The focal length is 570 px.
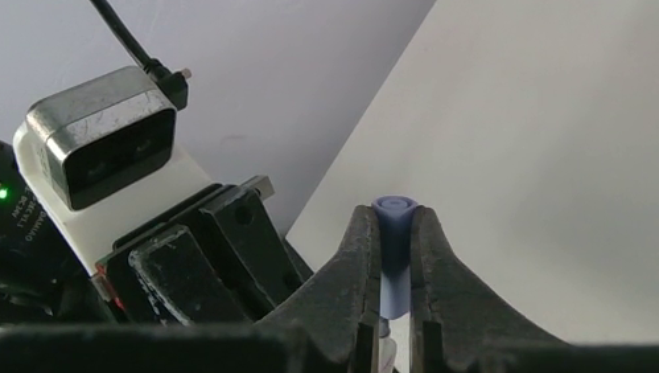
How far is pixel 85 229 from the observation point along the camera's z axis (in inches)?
8.72

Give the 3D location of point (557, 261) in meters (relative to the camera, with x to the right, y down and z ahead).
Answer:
(0.185, 0.061, 0.446)

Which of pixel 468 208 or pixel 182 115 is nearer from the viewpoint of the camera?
pixel 468 208

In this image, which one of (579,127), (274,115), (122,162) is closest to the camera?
(122,162)

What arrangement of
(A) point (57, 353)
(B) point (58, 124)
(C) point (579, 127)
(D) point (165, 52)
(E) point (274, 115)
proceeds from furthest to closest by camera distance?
(E) point (274, 115), (D) point (165, 52), (C) point (579, 127), (B) point (58, 124), (A) point (57, 353)

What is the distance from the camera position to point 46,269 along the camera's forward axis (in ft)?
0.909

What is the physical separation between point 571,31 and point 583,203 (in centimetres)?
19.9

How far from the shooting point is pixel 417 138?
674mm

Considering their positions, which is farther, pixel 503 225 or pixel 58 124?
pixel 503 225

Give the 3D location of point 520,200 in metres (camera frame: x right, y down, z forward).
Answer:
(0.176, 0.013, 0.506)

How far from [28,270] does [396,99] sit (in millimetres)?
551

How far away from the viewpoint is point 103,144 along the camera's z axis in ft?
0.658

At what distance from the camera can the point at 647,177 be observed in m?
0.411

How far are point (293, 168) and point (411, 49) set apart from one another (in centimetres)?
24.1

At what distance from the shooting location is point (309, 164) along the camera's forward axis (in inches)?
33.58

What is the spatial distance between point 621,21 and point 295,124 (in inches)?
18.29

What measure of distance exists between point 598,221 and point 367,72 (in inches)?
18.84

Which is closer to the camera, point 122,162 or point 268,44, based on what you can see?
point 122,162

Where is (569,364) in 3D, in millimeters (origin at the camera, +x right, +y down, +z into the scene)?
(14, 11, 33)

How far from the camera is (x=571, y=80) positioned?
0.517 meters

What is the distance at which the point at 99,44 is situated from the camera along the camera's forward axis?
706 millimetres

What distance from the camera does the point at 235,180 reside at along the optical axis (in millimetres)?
820

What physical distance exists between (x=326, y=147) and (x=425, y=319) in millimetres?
777
